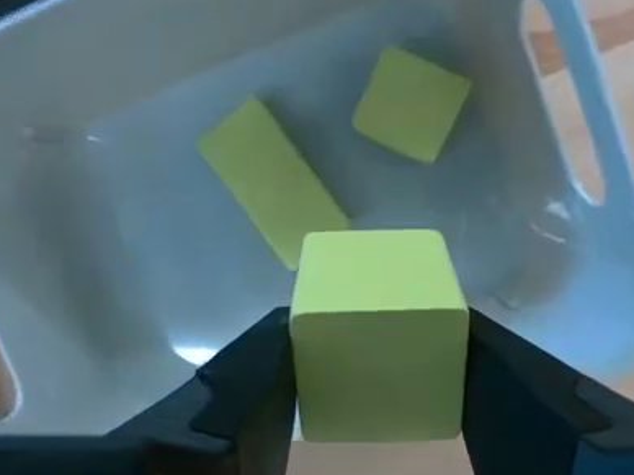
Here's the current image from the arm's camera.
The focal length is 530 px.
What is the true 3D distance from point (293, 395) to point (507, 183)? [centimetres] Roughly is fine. 14 cm
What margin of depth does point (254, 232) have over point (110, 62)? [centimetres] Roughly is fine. 4 cm
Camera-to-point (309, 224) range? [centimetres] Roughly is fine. 19 cm
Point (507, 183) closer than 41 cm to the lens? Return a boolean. true
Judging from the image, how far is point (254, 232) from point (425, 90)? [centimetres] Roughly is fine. 8 cm
